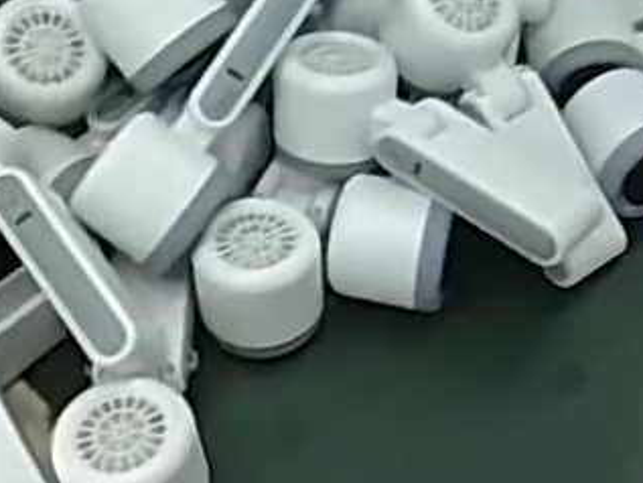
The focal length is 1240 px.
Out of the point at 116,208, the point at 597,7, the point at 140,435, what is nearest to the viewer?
the point at 140,435

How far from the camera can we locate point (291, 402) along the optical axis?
565 mm

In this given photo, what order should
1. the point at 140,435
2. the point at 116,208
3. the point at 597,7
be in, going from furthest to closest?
the point at 597,7 > the point at 116,208 > the point at 140,435

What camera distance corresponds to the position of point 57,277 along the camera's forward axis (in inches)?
20.65

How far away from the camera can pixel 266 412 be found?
22.12 inches

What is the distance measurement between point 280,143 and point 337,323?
3.54 inches

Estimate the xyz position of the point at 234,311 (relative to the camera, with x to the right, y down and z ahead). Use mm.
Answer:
(-39, 31, 558)

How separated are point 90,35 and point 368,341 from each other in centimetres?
19.5

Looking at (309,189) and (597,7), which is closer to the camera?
(309,189)

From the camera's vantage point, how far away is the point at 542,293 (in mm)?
586

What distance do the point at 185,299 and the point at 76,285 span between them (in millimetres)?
64

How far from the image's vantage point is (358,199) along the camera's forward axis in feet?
1.888

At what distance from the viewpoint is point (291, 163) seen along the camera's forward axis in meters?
0.609

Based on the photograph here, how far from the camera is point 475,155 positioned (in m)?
0.558

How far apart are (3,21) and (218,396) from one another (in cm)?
20.3

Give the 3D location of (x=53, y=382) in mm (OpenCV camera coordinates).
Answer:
(-124, 65, 585)

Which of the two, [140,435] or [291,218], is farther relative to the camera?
[291,218]

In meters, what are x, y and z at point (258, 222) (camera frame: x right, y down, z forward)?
(-0.028, -0.009, 0.566)

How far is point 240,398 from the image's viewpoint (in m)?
0.568

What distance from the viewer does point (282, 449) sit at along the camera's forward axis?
55.2 cm

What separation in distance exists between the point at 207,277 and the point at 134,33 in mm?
119

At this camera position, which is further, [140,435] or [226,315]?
[226,315]

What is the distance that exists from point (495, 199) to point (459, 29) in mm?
88
